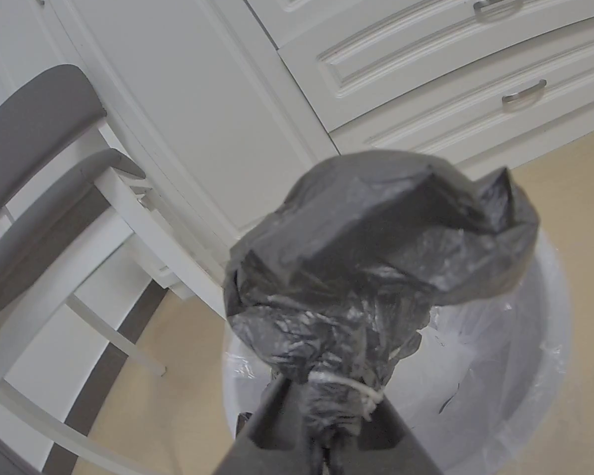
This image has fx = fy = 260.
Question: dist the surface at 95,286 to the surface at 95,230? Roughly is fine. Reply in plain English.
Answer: A string stretched from the surface at 95,286 to the surface at 95,230 would measure 876mm.

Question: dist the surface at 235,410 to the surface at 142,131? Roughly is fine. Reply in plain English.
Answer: A string stretched from the surface at 235,410 to the surface at 142,131 would measure 627mm.

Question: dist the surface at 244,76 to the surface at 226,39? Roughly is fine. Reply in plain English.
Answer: A string stretched from the surface at 244,76 to the surface at 226,39 would measure 79mm.

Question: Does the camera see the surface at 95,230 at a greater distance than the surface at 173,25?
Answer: No

